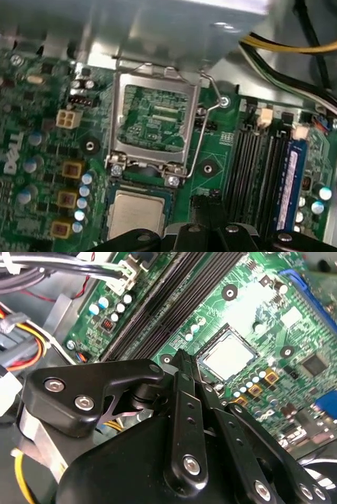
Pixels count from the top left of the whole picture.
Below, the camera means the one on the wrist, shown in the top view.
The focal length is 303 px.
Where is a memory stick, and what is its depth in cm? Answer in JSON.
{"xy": [289, 180], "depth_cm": 17.2}
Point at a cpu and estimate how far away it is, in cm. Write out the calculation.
Location: (136, 215)
Opposite edges: (108, 214), (163, 214)
Size in pixels = 163 - 108 = 55 px
Actual size ≈ 3.3 cm
Depth = focal length · actual size / size in pixels = 303 · 3.3 / 55 = 18.2 cm
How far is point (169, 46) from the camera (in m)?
0.108
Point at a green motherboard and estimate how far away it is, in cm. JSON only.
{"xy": [20, 153], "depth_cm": 18.9}
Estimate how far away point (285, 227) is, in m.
0.164
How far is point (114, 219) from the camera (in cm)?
18.3
